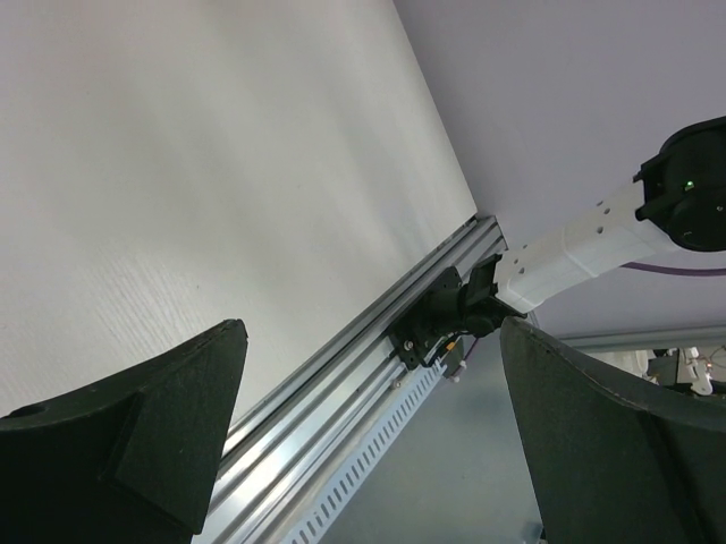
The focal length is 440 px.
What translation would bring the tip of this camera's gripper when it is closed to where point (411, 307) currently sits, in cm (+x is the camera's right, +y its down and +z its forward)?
(5.8, 3.0, 47.0)

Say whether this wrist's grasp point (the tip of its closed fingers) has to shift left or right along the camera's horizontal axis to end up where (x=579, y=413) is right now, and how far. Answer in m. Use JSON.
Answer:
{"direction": "right", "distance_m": 0.043}

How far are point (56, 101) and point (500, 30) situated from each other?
25.48 inches

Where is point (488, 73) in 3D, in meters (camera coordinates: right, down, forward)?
(0.206, -0.344, 0.758)

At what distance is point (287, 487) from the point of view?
43.9cm

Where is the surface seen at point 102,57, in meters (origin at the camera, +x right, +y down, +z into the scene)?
(-0.232, -0.188, 0.381)

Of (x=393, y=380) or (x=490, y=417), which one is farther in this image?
(x=490, y=417)

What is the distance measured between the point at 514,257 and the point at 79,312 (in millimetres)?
436

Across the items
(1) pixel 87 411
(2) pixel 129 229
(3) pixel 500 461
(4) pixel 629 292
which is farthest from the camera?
(4) pixel 629 292

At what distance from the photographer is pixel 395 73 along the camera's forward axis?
715mm

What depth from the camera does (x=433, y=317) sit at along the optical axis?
2.032 ft

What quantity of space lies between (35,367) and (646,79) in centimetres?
81.0

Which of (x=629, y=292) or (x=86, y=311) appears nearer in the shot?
(x=86, y=311)

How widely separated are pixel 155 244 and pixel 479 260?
56.8 cm

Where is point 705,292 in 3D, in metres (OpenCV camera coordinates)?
(0.577, 0.035, 0.752)

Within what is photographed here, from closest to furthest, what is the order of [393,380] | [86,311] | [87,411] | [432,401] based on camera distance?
[87,411], [86,311], [393,380], [432,401]

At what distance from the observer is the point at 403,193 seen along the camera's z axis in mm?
669

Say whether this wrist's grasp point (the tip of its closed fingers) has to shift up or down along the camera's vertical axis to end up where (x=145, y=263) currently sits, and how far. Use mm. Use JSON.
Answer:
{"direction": "up", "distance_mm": 27}

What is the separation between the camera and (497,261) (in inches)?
21.67

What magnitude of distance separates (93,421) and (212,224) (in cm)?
38.3

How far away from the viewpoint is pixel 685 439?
2.37 inches

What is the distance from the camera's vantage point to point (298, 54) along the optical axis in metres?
0.559

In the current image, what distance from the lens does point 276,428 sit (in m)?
0.443

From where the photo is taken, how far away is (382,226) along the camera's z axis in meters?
0.620

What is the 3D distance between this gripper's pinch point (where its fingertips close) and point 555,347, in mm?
60

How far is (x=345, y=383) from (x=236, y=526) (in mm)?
183

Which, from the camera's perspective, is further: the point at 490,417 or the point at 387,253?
the point at 490,417
